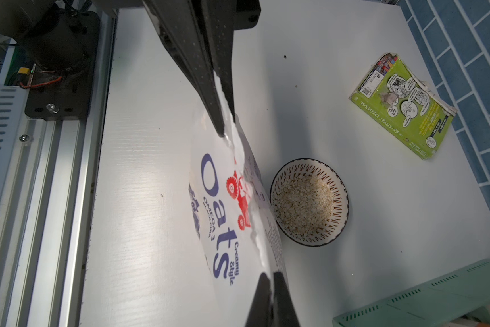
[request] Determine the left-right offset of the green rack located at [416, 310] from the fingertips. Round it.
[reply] right by 20 cm
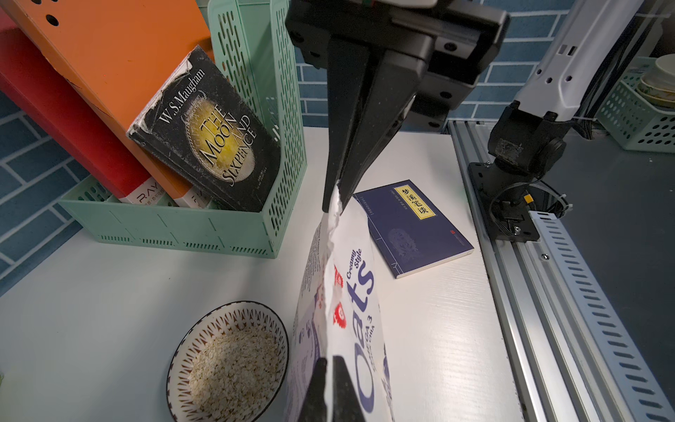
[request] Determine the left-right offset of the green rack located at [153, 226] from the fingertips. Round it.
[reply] left by 26 cm
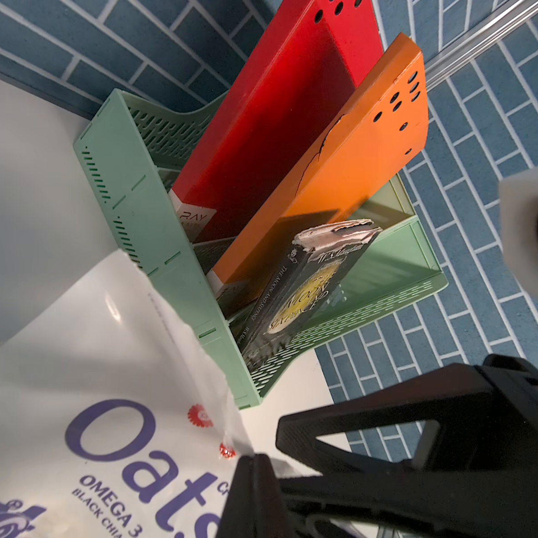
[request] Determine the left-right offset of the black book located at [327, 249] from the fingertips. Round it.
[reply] right by 6 cm
